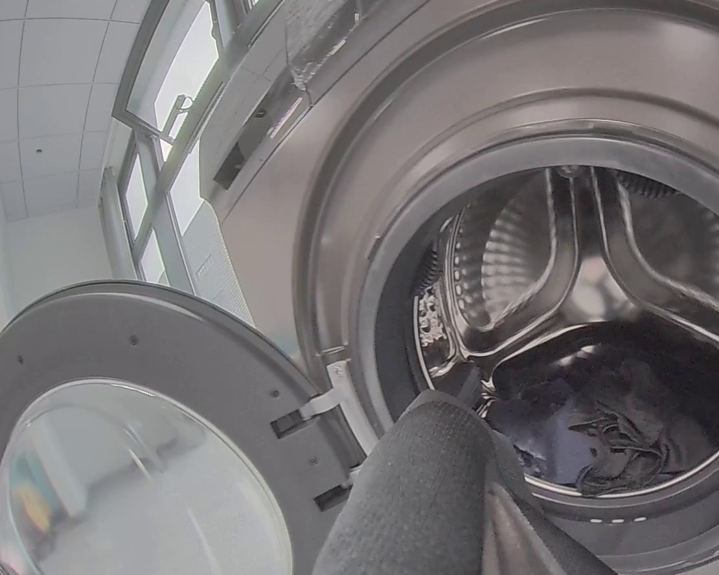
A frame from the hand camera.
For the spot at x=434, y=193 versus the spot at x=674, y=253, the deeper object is the spot at x=674, y=253.
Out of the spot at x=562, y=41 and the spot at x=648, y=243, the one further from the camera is the spot at x=648, y=243.
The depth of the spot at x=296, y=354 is 34.6 cm.
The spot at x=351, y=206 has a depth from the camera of 25.1 cm.
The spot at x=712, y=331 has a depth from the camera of 26.7 cm.
